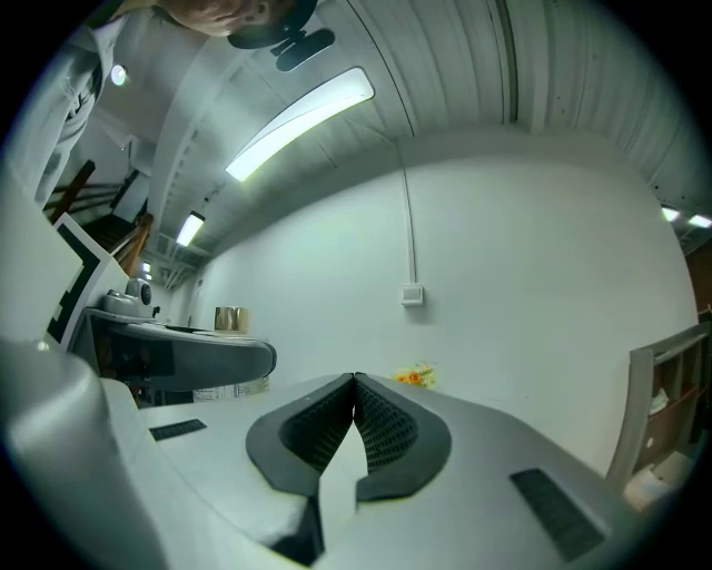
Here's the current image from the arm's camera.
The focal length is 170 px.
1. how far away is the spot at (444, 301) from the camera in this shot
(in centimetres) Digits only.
63.2
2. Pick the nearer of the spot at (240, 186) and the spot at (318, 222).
spot at (318, 222)
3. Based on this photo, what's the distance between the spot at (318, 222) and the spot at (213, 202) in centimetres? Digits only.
181.4
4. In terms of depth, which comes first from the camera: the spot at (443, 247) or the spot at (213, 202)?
spot at (443, 247)
